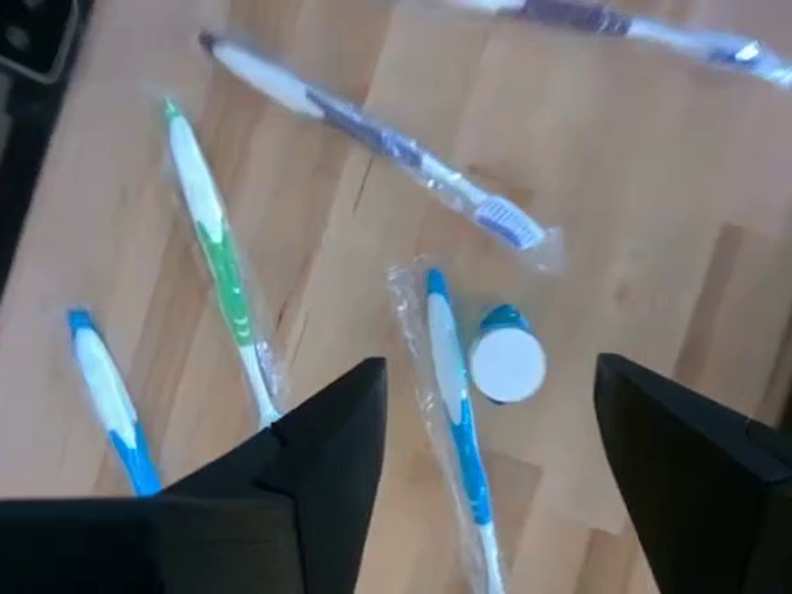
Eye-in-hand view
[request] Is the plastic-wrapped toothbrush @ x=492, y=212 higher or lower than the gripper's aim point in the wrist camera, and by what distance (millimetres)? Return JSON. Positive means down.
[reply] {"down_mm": -5}
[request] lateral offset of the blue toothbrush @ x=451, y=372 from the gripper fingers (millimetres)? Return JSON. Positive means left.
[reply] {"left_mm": 10}
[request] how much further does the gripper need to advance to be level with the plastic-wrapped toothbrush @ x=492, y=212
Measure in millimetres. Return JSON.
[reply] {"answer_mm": 140}
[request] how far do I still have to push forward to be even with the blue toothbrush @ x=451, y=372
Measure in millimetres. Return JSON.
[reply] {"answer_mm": 124}
